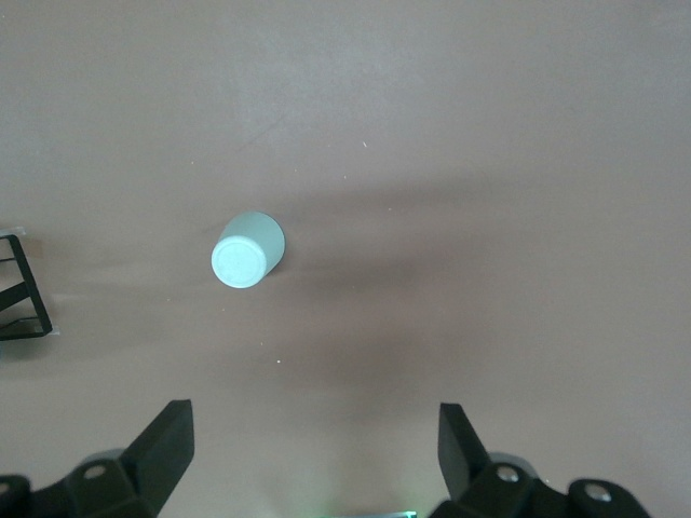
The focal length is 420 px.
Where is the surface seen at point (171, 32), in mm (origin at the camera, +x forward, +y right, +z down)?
(436, -186, -240)

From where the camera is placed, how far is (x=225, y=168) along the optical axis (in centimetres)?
47.9

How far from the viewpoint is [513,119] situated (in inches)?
18.40

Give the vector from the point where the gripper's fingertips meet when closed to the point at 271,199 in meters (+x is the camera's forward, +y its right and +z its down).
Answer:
(0.326, -0.079, -0.132)

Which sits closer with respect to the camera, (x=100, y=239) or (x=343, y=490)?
(x=100, y=239)

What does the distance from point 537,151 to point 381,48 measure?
0.211 metres

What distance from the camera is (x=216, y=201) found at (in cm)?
49.0

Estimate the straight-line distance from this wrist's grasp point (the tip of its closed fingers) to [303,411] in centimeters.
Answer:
44.3

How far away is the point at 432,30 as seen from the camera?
17.31 inches

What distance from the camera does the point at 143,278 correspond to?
517 millimetres

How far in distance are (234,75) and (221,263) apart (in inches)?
8.10

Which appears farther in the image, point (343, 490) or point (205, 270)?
point (343, 490)

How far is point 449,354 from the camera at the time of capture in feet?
1.821

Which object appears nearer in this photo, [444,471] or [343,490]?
[444,471]

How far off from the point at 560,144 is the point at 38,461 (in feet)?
2.681

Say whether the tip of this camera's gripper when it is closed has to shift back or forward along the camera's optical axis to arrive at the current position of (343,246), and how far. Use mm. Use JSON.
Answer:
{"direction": "forward", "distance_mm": 345}

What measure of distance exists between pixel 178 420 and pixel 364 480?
22.02 inches

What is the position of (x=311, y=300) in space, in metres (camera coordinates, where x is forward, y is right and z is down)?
(0.529, -0.046, 0.050)

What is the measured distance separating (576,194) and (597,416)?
0.326 m

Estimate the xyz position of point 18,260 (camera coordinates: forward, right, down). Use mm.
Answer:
(502, -400, 0)

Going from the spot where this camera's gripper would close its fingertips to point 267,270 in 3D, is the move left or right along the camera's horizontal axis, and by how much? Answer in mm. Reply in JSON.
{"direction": "left", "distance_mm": 74}

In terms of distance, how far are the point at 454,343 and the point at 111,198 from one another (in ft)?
1.508

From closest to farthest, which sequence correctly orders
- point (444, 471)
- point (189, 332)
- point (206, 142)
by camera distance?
point (444, 471) < point (206, 142) < point (189, 332)

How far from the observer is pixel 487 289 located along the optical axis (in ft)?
1.734

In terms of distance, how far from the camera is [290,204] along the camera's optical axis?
0.492m

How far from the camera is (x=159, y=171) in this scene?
478mm

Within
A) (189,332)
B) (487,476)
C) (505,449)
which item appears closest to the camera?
(487,476)
